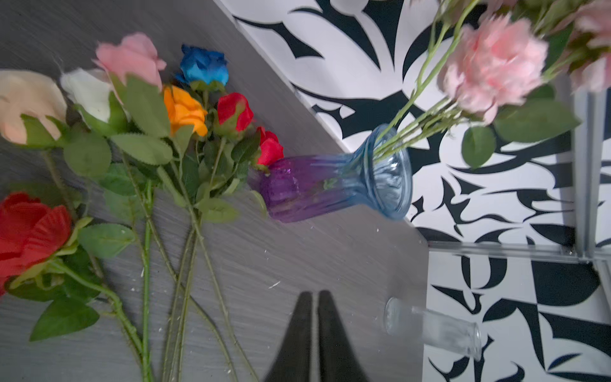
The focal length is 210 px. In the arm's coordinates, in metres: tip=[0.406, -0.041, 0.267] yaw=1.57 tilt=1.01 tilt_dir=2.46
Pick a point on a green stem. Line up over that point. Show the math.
Green stem: at (183, 188)
Spot straight below the gripper: (171, 264)
Gap right in the image ≈ -0.005 m (as if seen from straight overhead; perspective puts the point's pixel right of the landing spot)
Gap up in the image ≈ 0.084 m
Image right, in the arm's axes = (cos(yaw), sin(yaw)) = (cos(1.57), sin(1.57)) = (0.001, 1.000)
Image up, in the arm's axes = (-sin(yaw), cos(yaw)) = (-1.000, 0.001)
Move = gap right · image right + gap up · image up = -0.005 · (0.001, 1.000) + 0.084 · (-1.000, 0.001) = (-0.084, -0.005) m
New position = tip + move = (0.406, -0.041) + (-0.084, -0.005) = (0.322, -0.046) m
Distance to move = √((-0.084)² + (-0.005)²) = 0.084 m
Lined up already (within 0.02 m)? 0.084 ≥ 0.02, so no
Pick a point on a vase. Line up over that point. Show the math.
Vase: at (308, 186)
Spot straight below the gripper: (171, 264)
Gap right in the image ≈ 0.129 m
Gap up in the image ≈ 0.095 m
Image right, in the arm's axes = (cos(yaw), sin(yaw)) = (cos(1.57), sin(1.57)) = (0.001, 1.000)
Image up, in the arm's axes = (-sin(yaw), cos(yaw)) = (-1.000, 0.001)
Move = gap right · image right + gap up · image up = 0.129 · (0.001, 1.000) + 0.095 · (-1.000, 0.001) = (-0.095, 0.129) m
New position = tip + move = (0.406, -0.041) + (-0.095, 0.129) = (0.311, 0.088) m
Distance to move = √((-0.095)² + 0.129²) = 0.160 m
Lined up already (within 0.02 m)? 0.160 ≥ 0.02, so no
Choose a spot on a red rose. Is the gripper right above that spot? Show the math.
Red rose: at (232, 100)
Spot straight below the gripper: (171, 264)
Gap right in the image ≈ 0.027 m
Gap up in the image ≈ 0.194 m
Image right, in the arm's axes = (cos(yaw), sin(yaw)) = (cos(1.57), sin(1.57)) = (0.001, 1.000)
Image up, in the arm's axes = (-sin(yaw), cos(yaw)) = (-1.000, 0.001)
Move = gap right · image right + gap up · image up = 0.027 · (0.001, 1.000) + 0.194 · (-1.000, 0.001) = (-0.194, 0.027) m
New position = tip + move = (0.406, -0.041) + (-0.194, 0.027) = (0.212, -0.014) m
Distance to move = √((-0.194)² + 0.027²) = 0.196 m
Lined up (within 0.02 m)? 0.196 ≥ 0.02, so no
